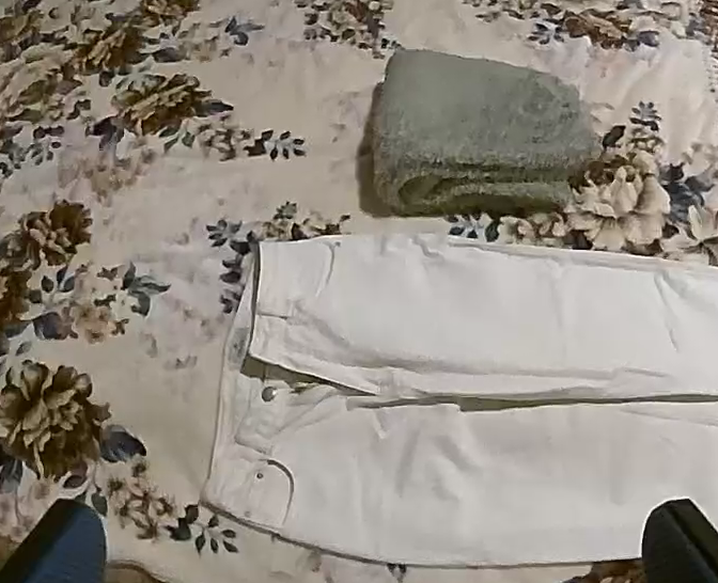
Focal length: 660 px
Operator: In this image, which is closer: the surface at (302, 482) or the surface at (361, 172)?
Robot: the surface at (302, 482)
Operator: Checking: how far is the surface at (376, 428) from my camera right now? I need it in centimetres.
Robot: 71.4 centimeters
Operator: the depth at the surface at (125, 551)? I need it in centimetres.
Robot: 67.1 centimeters
Operator: Can you tell me which is farther away, the surface at (619, 56) or the surface at (119, 536)?
Robot: the surface at (619, 56)
Operator: Measure how far the surface at (227, 435) and the surface at (119, 536) are from each other. I need it in centimetres.
Robot: 17.7 centimeters
Operator: What's the range from the camera to the surface at (227, 435)? I need it in centimetres.
Robot: 72.2 centimeters
Operator: distance the surface at (302, 482) and the surface at (125, 551)
I need it in centimetres.
Robot: 22.4 centimeters
